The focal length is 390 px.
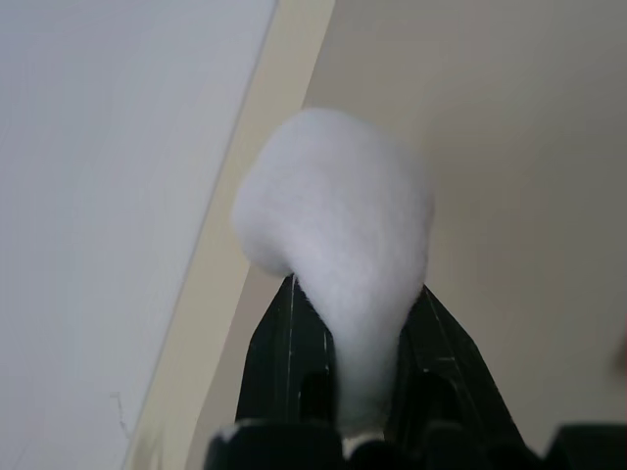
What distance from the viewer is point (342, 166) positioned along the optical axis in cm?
7.0

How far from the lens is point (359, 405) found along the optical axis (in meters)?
0.07

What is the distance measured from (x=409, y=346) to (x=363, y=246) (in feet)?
0.06

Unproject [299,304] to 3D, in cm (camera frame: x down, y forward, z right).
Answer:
(1.2, 6.7, -0.2)

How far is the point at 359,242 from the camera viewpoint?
0.212 ft

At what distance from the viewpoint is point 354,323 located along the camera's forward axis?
2.49 inches

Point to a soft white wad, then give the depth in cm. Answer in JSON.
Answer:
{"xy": [338, 215], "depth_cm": 6.6}

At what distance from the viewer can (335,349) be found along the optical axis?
64 mm

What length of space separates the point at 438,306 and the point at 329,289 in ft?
0.07

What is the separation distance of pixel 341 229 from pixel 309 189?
0.033 ft

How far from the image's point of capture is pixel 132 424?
1.951 ft

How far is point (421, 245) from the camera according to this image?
7.0 centimetres

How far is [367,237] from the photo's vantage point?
65 mm

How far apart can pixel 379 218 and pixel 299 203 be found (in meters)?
0.01

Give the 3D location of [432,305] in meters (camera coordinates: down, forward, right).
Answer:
(0.012, 0.069, 0.021)
